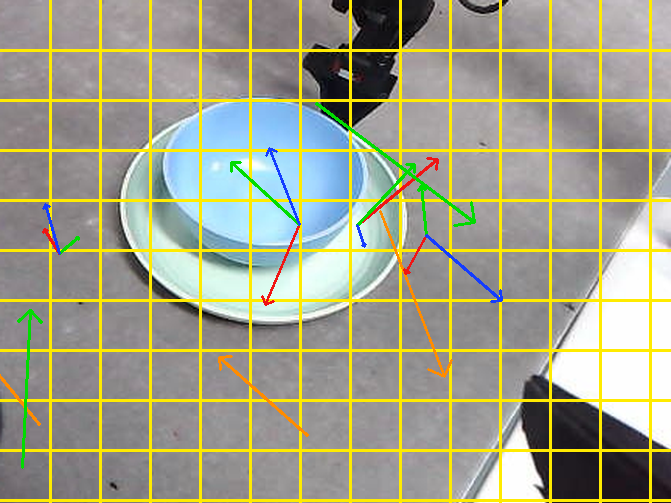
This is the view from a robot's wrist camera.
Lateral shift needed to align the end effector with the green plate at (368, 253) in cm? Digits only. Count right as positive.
7.1
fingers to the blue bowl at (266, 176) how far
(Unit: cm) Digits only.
41.2
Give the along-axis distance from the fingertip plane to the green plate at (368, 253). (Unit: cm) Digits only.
34.7
